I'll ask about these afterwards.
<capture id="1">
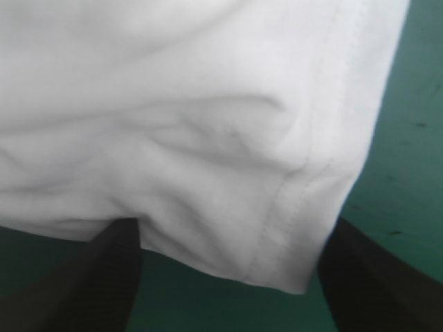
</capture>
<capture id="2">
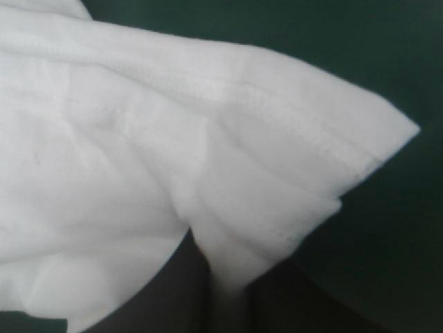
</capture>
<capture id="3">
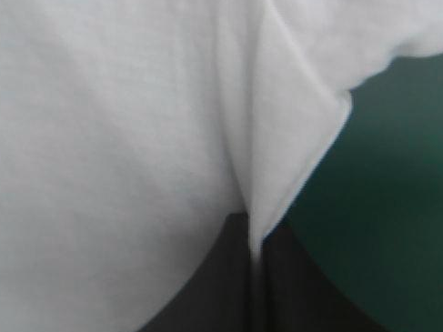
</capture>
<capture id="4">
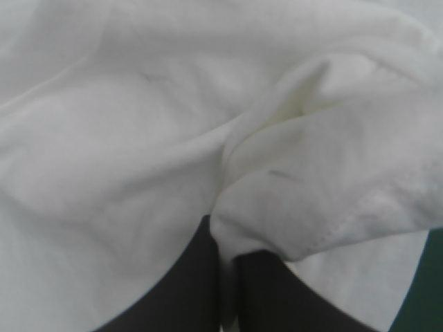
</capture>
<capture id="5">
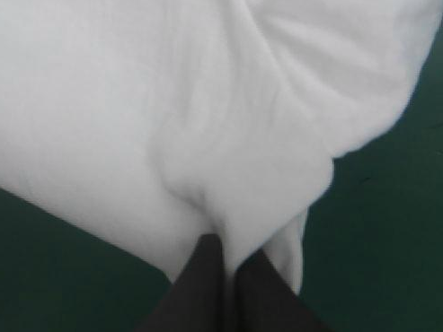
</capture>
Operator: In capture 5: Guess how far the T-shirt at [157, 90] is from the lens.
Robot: About 166 mm
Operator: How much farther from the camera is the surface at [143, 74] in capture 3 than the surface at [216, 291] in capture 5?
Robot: 21 mm
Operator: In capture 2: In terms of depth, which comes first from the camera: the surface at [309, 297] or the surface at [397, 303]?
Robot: The surface at [309, 297]
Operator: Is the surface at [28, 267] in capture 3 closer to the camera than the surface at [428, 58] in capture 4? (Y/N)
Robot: N
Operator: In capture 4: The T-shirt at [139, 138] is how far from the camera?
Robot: About 132 mm
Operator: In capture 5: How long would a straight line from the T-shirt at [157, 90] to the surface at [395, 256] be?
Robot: About 113 mm
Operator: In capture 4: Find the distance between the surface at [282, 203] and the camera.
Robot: About 102 mm
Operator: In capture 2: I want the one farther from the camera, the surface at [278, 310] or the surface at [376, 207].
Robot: The surface at [376, 207]
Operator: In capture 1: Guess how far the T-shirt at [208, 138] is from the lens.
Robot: About 97 mm
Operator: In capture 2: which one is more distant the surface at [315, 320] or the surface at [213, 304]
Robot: The surface at [213, 304]
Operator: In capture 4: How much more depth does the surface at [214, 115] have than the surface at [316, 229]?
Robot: About 21 mm
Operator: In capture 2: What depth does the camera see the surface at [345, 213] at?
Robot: About 101 mm
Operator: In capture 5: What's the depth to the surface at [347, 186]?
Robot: About 169 mm
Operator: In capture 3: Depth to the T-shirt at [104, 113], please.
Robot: About 116 mm
